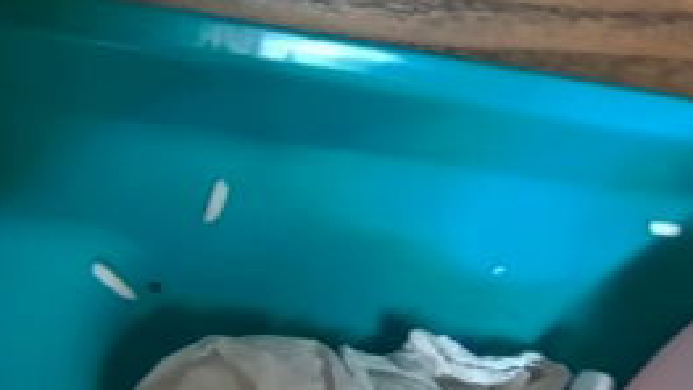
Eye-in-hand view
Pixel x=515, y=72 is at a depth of 0.11 m.
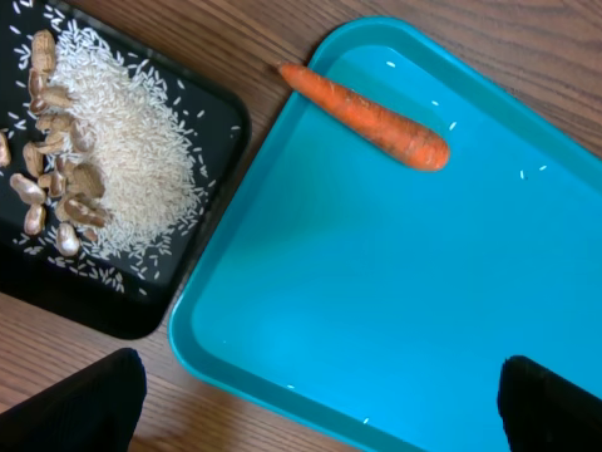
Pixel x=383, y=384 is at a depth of 0.35 m.
